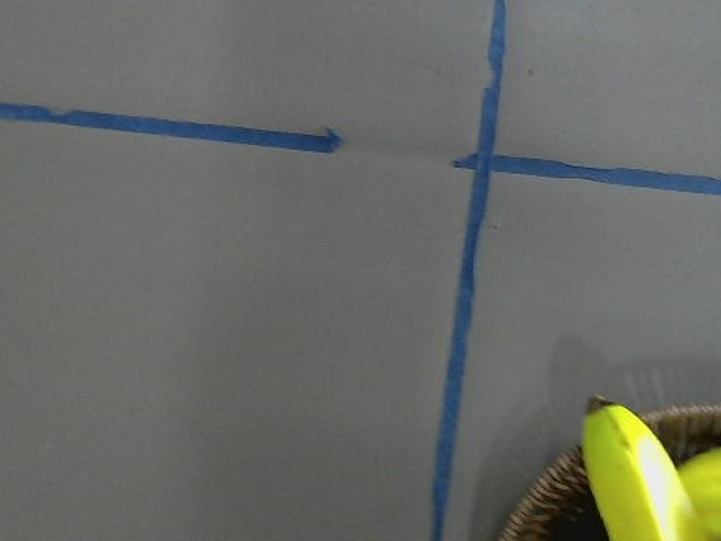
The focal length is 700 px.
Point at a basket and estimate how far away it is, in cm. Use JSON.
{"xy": [553, 519], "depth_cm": 36.1}
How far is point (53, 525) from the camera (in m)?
0.405
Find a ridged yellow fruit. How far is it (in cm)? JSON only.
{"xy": [649, 514], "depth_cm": 30.1}
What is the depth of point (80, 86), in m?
0.433
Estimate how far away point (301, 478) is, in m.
0.400
